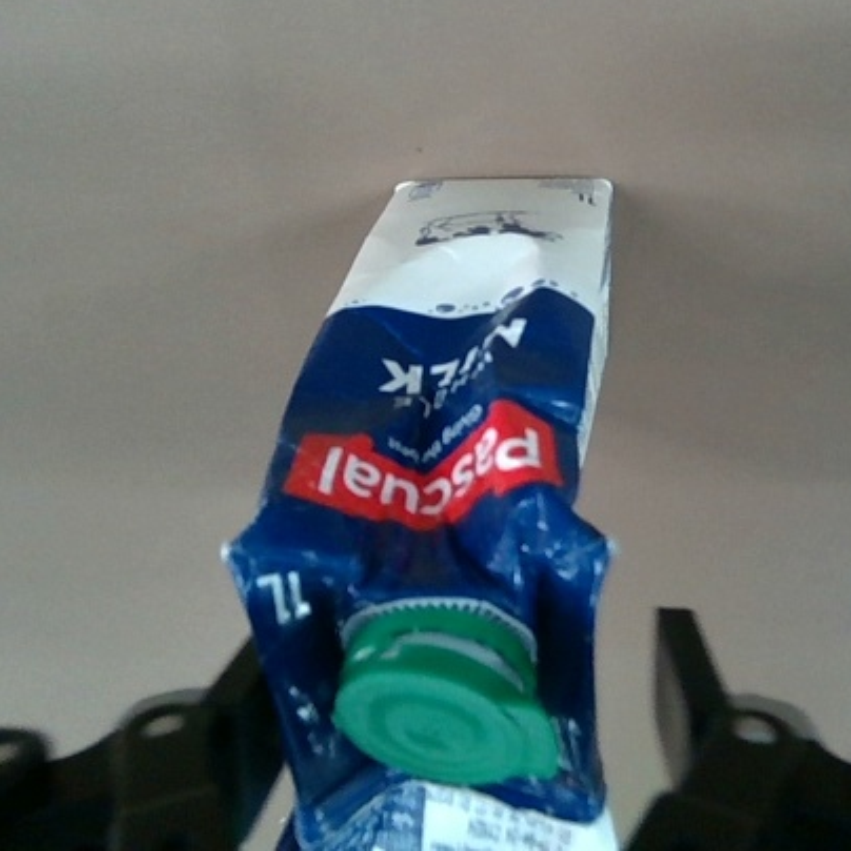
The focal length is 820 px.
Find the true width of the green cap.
29 mm
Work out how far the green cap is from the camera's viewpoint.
116 mm
